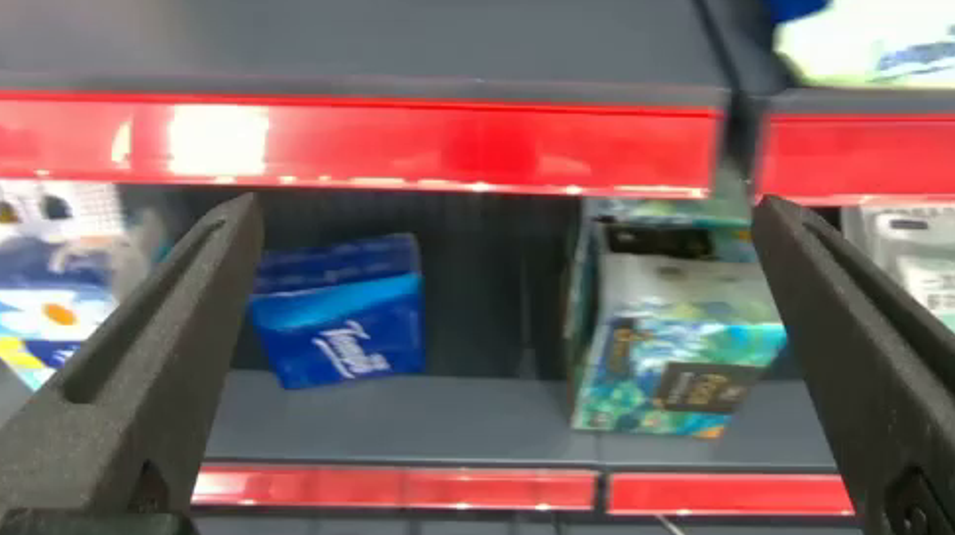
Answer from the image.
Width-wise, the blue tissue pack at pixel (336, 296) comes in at 0.145 metres.
